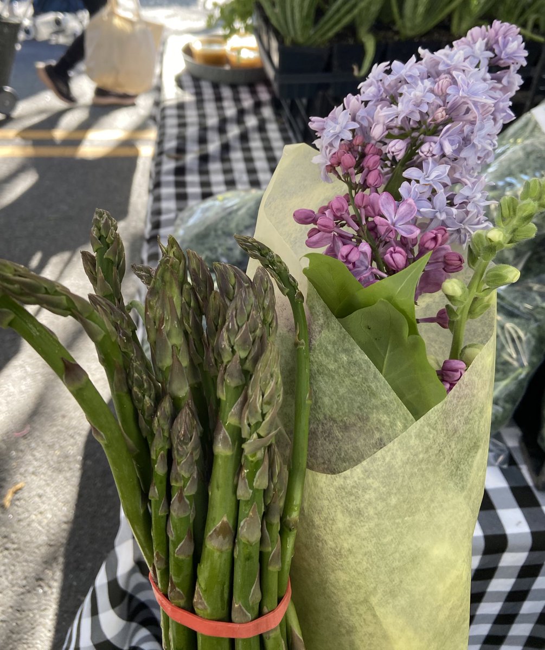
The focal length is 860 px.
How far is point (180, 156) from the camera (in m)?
1.985
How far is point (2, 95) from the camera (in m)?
3.289
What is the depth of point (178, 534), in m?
0.583
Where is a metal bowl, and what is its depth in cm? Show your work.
Location: (220, 71)
Opposite edges: (183, 59), (261, 80)
Size in pixels = √((261 − 183)² + (80 − 59)²) = 81 px
Physical size ≈ 22.8 cm
Distance = focal length × physical size / size in pixels = 860 × 22.8 / 81 = 242.1 cm
